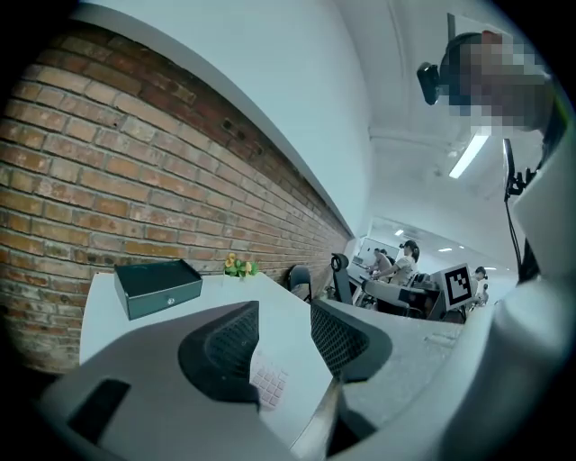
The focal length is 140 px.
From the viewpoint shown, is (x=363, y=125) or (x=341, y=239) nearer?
(x=363, y=125)

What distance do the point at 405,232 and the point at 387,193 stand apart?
179.4 centimetres

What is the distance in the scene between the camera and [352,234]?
2648 mm

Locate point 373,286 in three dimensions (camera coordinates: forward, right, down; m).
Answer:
(0.211, 0.155, 0.100)

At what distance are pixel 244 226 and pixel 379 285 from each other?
2.009 feet

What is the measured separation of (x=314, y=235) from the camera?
1399 mm

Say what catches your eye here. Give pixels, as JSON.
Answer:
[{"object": "calculator", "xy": [267, 383]}]

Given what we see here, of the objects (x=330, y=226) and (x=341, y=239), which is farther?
(x=341, y=239)

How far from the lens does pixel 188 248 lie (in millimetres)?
469

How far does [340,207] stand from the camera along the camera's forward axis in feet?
4.461

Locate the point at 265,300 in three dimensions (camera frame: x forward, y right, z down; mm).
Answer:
(565, -99, 308)

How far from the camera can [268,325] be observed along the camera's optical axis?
0.414 m

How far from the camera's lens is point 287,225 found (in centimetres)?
96.4

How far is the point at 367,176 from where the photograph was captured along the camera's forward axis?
2129mm

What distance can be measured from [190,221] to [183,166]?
201mm

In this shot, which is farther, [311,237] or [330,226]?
[330,226]

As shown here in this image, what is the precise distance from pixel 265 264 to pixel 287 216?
0.359 meters

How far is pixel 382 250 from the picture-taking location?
3.662 m
